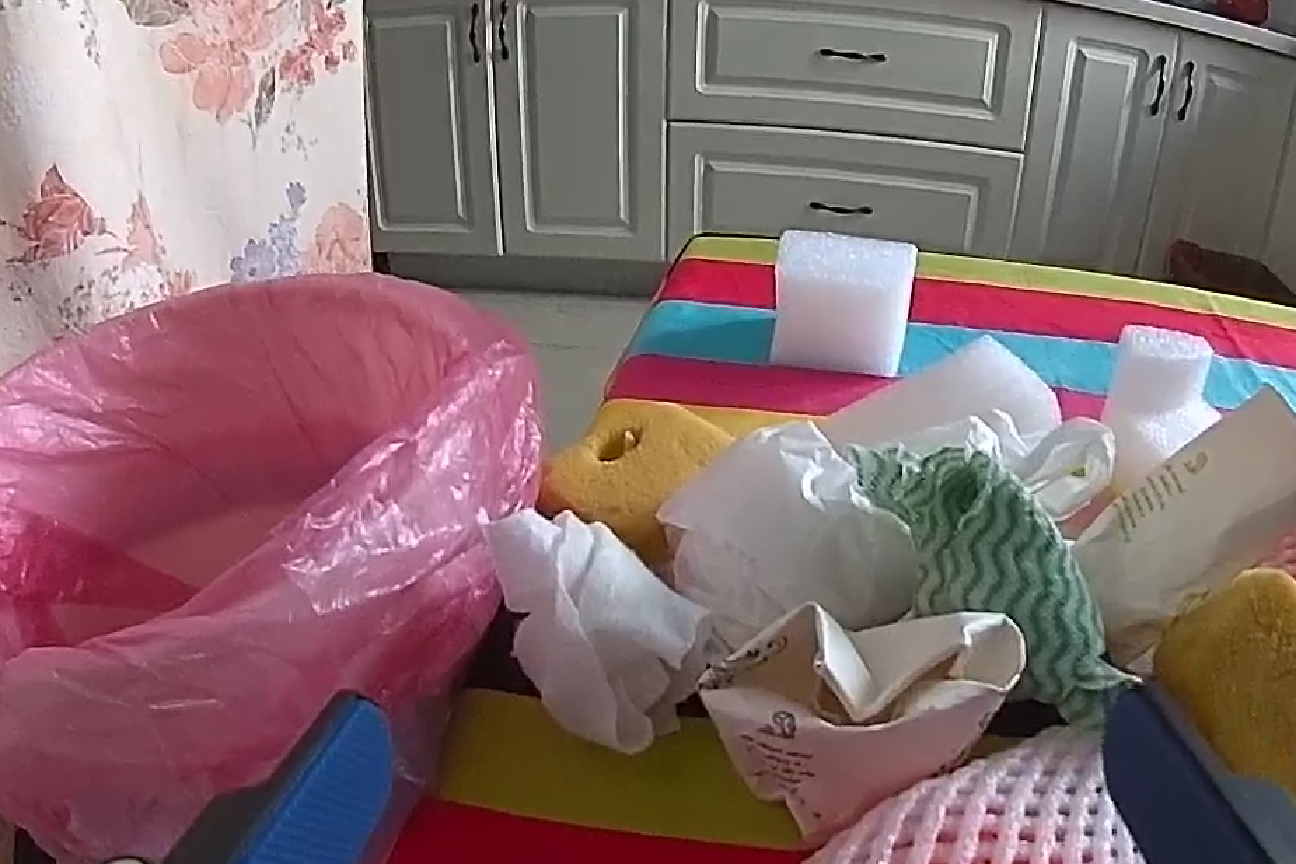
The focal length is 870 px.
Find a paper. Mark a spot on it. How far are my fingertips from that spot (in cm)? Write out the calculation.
Where the fingertips would meet: pixel (744, 682), depth ≈ 13.1 cm
Paper: pixel (834, 720), depth ≈ 19.3 cm
Forward = object depth - fingertip depth = 19.3 - 13.1 = 6.2 cm
Right of the fingertips ≈ 2.1 cm
Down from the fingertips ≈ 2.6 cm
Total distance = √(forward² + right² + down²) = √(6.2² + 2.1² + 2.6²) = 7.0 cm
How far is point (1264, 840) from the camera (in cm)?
7.1
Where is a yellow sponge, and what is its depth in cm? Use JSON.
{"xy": [1246, 663], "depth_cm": 20.2}
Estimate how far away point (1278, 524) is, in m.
0.232
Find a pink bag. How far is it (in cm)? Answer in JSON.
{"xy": [210, 517], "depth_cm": 36.6}
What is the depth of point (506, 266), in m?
1.919
